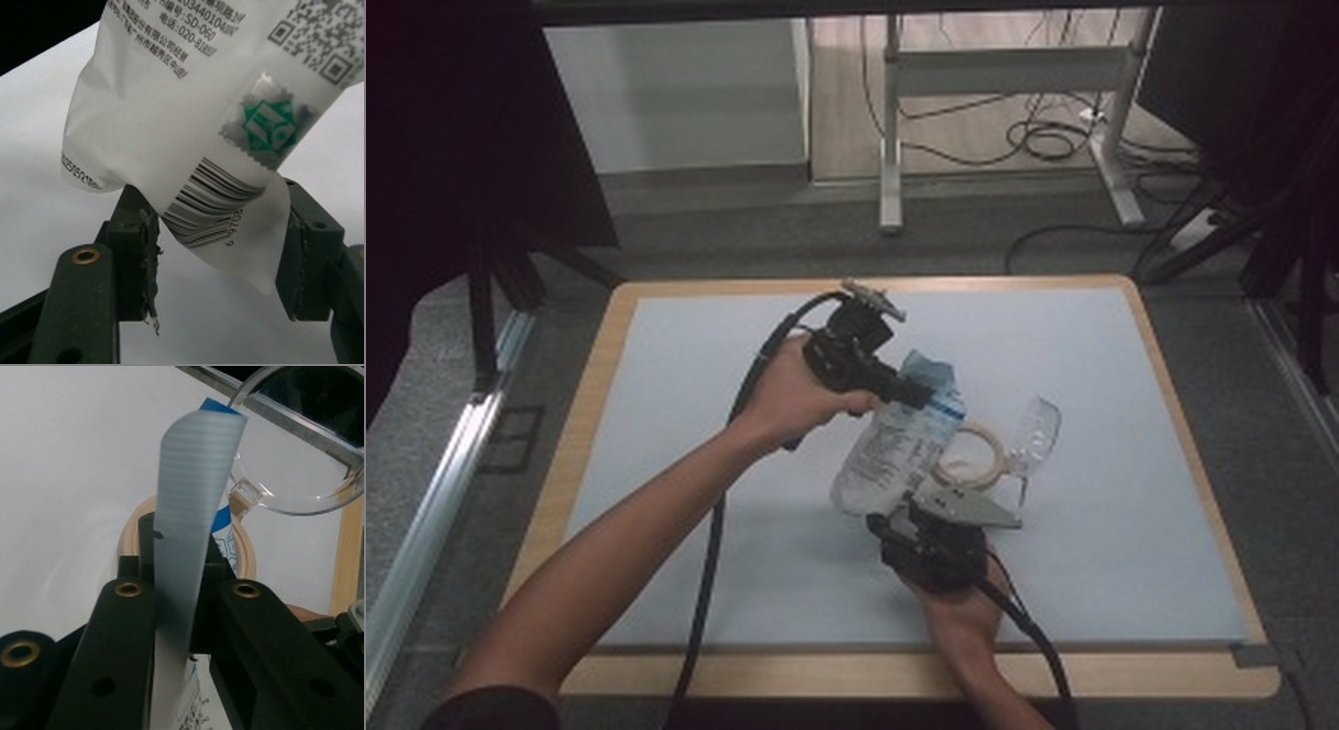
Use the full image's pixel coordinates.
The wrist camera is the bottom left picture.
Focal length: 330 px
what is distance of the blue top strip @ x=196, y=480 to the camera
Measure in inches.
3.0 in
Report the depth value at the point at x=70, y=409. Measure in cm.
31.1 cm
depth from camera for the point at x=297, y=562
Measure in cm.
34.2 cm
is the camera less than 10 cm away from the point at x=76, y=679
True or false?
true
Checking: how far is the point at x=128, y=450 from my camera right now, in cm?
31.7 cm
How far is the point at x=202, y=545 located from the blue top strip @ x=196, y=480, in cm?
1.5 cm
